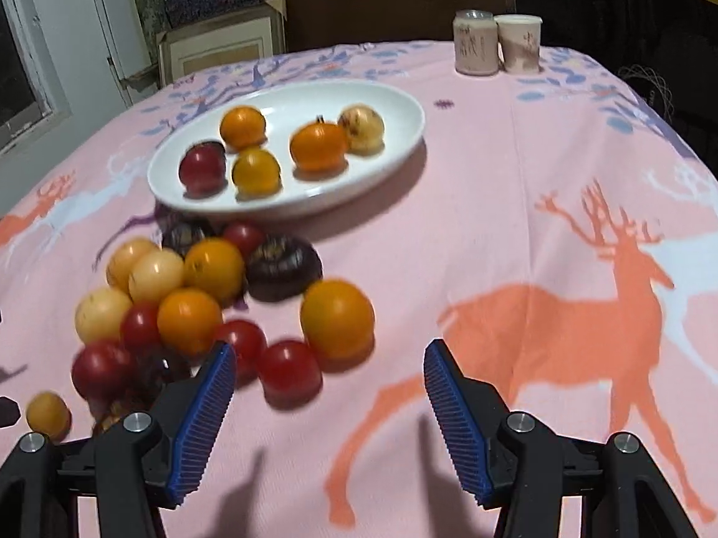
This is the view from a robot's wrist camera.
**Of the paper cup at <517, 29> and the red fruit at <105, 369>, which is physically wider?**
the paper cup

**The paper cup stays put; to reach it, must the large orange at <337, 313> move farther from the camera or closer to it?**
farther

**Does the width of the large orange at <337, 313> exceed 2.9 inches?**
nope

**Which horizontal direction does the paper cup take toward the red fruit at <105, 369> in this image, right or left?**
left

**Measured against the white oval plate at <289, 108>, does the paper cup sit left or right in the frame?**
right

